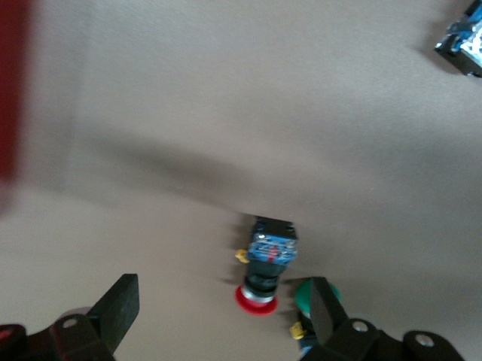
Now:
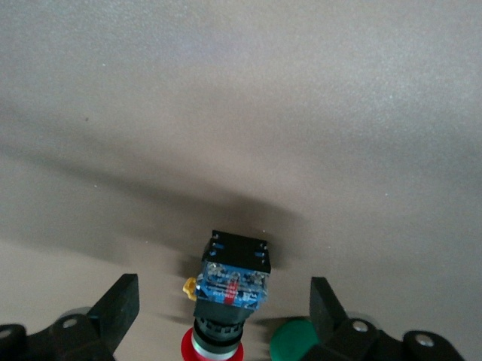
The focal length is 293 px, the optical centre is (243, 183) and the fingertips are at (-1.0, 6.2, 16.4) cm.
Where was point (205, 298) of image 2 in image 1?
[255, 258]
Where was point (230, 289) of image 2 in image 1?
[271, 252]
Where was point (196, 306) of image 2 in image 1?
[248, 265]
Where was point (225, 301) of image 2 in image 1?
[268, 260]
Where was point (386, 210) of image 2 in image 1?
[373, 199]
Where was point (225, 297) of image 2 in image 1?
[268, 257]
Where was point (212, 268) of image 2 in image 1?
[260, 238]
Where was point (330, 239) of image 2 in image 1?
[335, 220]
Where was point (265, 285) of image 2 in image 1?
[295, 248]
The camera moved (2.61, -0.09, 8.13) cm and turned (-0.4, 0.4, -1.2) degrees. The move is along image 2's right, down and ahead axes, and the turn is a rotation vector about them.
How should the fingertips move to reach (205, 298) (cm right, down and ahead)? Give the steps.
Same point in image 1: (255, 258)
Lens distortion: small
Without the rotation = (255, 258) rotated by (0.4, -0.4, 1.2) degrees = (251, 256)
Disparity in x = 251 - 205 = 46 px
Pixels from centre = 251 - 243 = 8 px
Depth = (focal length * move right - pixels from centre * move ahead) / disparity = (293 * 2.61 - 8 * 8.13) / 46 = (764.73 - 65.04) / 46 = 699.69 / 46 = 15.2 cm
Right of the camera = (x - centre x) * depth / focal length = (205 - 243) * 15.2 / 293 = -2.0 cm
Down from the camera = (y - centre y) * depth / focal length = (298 - 183) * 15.2 / 293 = 6.0 cm
From the fingertips = (right, down, depth) - fingertips = (-2.0, 6.0, 15.2) - (-1.0, 6.2, 16.4) = (-1.0, -0.2, -1.2) cm
Between the fingers? yes
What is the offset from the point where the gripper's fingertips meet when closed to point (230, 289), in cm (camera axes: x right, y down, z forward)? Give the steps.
Same point in image 1: (271, 252)
Lens distortion: small
Without the rotation = (271, 252) rotated by (0.4, -0.4, 1.2) degrees = (267, 250)
Disparity in y = 250 - 289 = -39 px
Pixels from centre = 250 - 183 = 67 px
Depth = (focal length * move down - pixels from centre * move ahead) / disparity = (293 * (-0.09) - 67 * 8.13) / (-39) = (-26.37 - 544.71) / (-39) = -571.08 / (-39) = 14.6 cm
Right of the camera = (x - centre x) * depth / focal length = (230 - 243) * 14.6 / 293 = -0.6 cm
Down from the camera = (y - centre y) * depth / focal length = (289 - 183) * 14.6 / 293 = 5.3 cm
From the fingertips = (right, down, depth) - fingertips = (-0.6, 5.3, 14.6) - (-1.0, 6.2, 16.4) = (0.4, -0.9, -1.8) cm
Between the fingers? maybe
